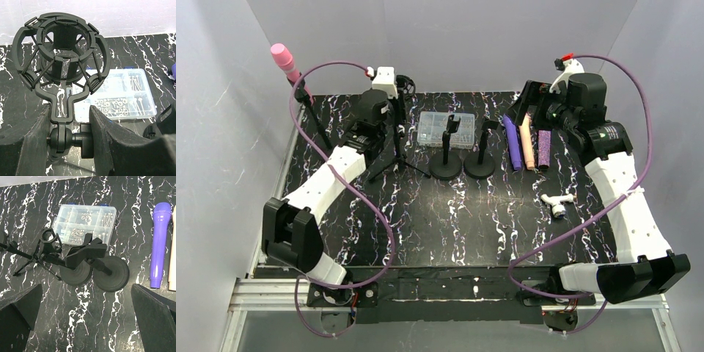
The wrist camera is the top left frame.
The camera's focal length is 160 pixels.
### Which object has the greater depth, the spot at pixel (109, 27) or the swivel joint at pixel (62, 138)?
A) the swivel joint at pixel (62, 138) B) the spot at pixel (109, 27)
B)

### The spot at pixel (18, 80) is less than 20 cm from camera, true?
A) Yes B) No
B)

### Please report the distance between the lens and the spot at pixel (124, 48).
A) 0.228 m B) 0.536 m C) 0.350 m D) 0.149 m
B)

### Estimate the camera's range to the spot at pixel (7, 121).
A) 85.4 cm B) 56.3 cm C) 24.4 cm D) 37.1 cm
D)

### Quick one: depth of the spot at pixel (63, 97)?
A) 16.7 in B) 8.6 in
A)

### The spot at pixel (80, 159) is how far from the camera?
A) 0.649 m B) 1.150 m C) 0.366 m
C)

